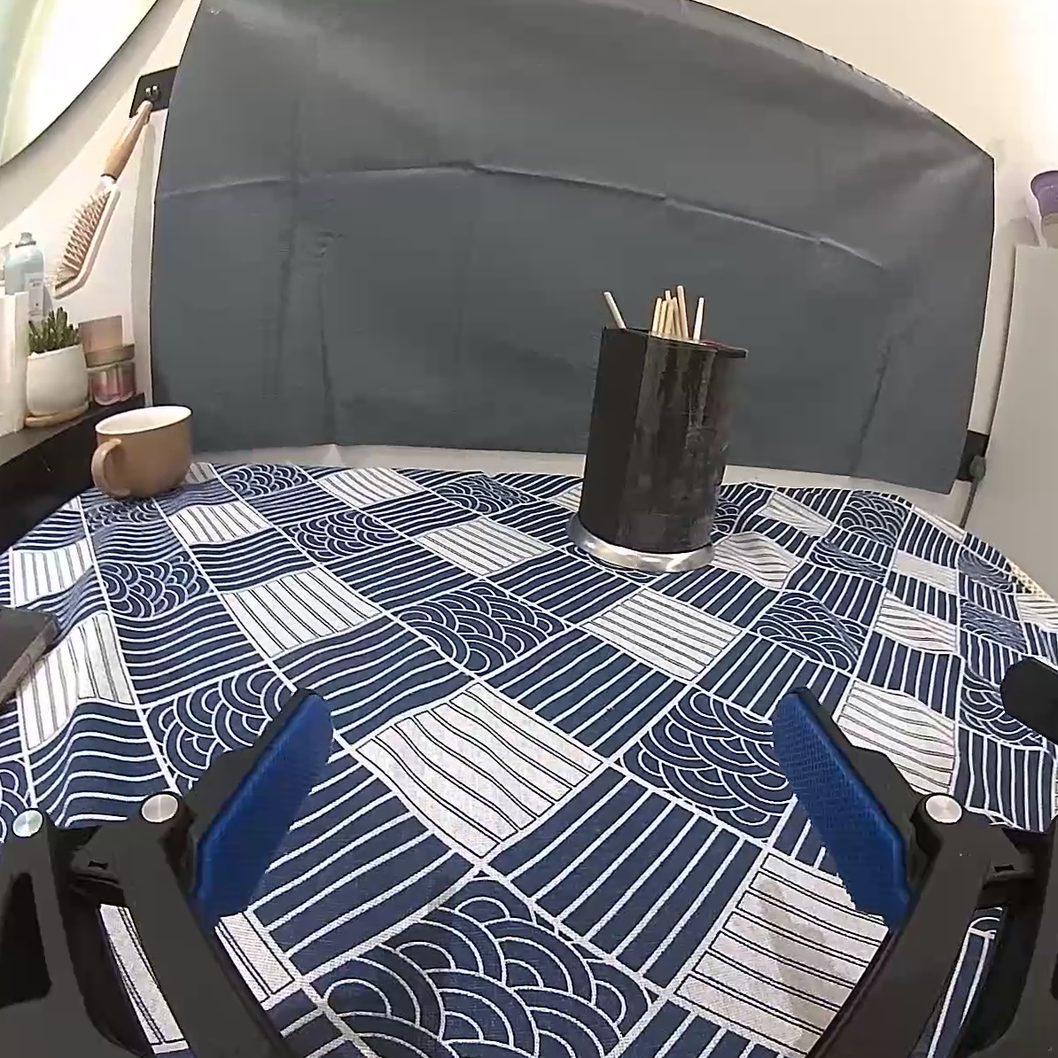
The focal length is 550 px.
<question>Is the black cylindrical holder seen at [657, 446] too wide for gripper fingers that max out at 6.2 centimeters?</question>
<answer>yes</answer>
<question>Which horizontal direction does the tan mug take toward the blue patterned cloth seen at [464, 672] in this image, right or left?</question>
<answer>right</answer>
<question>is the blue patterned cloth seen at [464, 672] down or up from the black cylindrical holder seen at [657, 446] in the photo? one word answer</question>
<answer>down</answer>
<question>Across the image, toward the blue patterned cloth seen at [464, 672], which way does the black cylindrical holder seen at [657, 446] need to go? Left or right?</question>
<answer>left</answer>
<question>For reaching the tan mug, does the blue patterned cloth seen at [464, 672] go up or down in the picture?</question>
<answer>up</answer>
